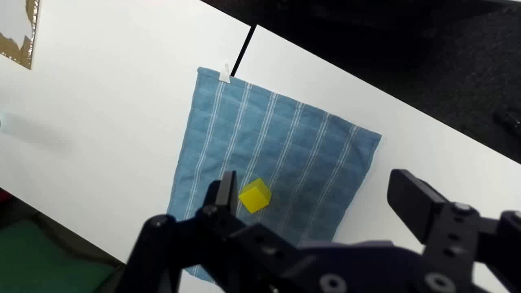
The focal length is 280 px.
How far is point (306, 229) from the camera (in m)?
0.645
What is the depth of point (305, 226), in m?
0.643
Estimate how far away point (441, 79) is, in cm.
115.3
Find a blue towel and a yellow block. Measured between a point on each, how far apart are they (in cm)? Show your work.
Blue towel: pixel (257, 133), depth ≈ 60.3 cm
Yellow block: pixel (255, 193), depth ≈ 59.7 cm
Gap across the image ≈ 12.9 cm
Depth gap = 60.3 − 59.7 = 0.6 cm
Straight-line distance = √(gap across the image² + depth gap²) = √(12.9² + 0.6²) = 12.9 cm
